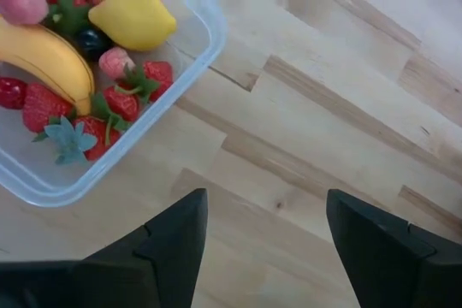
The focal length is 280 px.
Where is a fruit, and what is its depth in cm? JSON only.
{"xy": [5, 89], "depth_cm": 19.6}
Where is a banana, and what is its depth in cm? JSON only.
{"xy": [26, 46], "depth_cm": 19.0}
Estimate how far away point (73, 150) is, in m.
0.200
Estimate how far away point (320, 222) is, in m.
0.269
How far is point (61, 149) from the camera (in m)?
0.201
